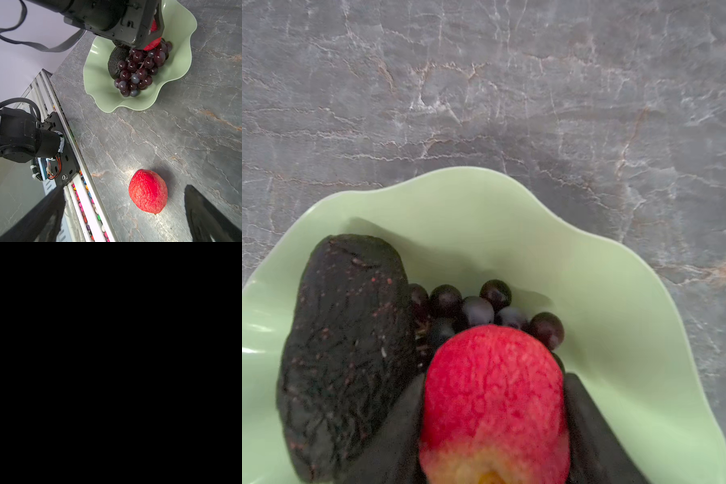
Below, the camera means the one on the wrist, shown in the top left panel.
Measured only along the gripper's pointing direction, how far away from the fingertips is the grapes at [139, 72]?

7.1in

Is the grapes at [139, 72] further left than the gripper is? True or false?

false

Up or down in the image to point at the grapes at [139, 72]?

up

